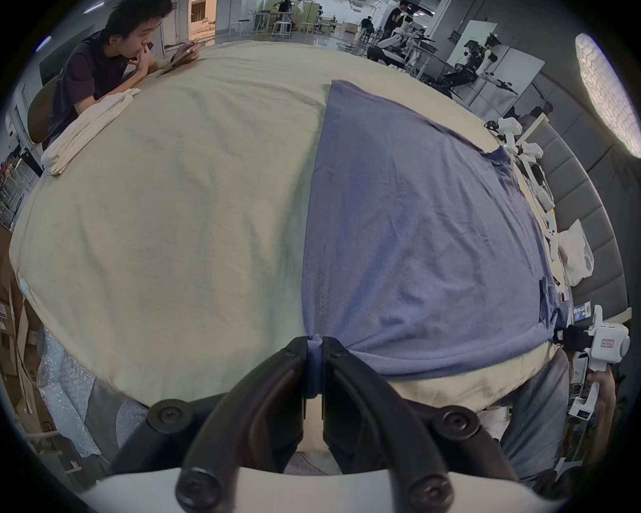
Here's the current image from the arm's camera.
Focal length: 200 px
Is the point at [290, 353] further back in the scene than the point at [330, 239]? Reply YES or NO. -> NO
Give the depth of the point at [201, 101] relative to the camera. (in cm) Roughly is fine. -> 21 cm
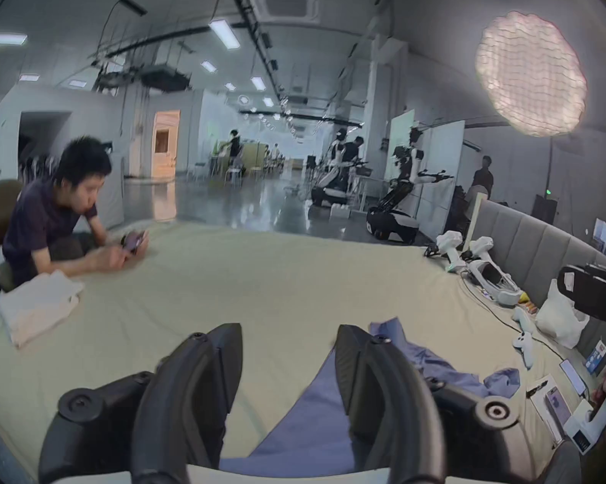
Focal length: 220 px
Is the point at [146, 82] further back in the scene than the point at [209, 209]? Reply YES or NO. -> YES
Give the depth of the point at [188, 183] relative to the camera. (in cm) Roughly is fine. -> 493 cm
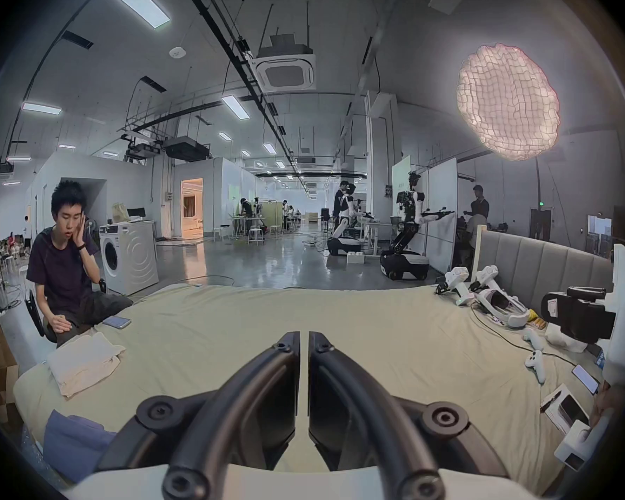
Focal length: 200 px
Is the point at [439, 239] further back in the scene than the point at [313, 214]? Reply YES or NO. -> NO
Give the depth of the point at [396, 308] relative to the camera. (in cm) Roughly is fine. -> 81 cm
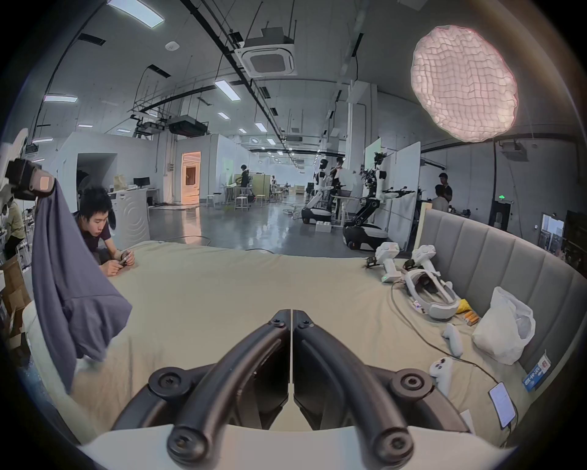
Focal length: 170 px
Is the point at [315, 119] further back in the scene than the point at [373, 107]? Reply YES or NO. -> YES
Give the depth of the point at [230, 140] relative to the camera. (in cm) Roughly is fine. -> 635 cm
